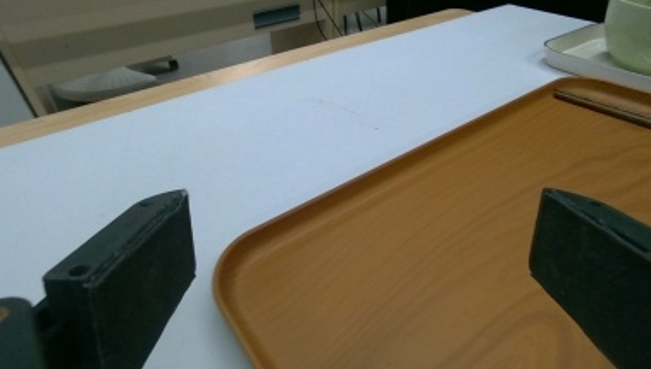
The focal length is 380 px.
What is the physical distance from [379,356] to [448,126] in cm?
20.7

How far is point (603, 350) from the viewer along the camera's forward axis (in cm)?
7.7

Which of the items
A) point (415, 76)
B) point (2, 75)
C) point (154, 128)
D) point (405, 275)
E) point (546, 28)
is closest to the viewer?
point (405, 275)

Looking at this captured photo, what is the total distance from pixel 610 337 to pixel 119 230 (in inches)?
3.93

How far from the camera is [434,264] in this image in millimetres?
193

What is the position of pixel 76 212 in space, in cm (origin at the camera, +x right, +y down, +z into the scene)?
(-15.9, 1.8, 23.5)

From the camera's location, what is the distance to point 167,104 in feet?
1.162

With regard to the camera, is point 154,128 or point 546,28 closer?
point 154,128

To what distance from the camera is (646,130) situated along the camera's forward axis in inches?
11.40

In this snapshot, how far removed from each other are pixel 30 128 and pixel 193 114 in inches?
6.88

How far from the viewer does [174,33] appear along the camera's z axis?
127.5 cm

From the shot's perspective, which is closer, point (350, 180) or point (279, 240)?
point (279, 240)

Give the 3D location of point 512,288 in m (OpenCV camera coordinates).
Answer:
(0.090, 0.050, 0.180)

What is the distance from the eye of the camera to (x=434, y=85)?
371 mm

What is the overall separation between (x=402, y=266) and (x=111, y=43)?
4.334ft

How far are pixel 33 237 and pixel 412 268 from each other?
0.725 ft

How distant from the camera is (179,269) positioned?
0.285 feet

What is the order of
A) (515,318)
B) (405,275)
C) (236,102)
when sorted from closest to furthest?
(515,318), (405,275), (236,102)

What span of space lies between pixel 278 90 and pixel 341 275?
23.5 centimetres

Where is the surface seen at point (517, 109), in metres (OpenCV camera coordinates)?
(0.162, -0.063, 0.316)

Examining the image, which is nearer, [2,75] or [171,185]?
[171,185]

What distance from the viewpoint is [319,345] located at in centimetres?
16.1

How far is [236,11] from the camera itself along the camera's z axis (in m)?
1.352
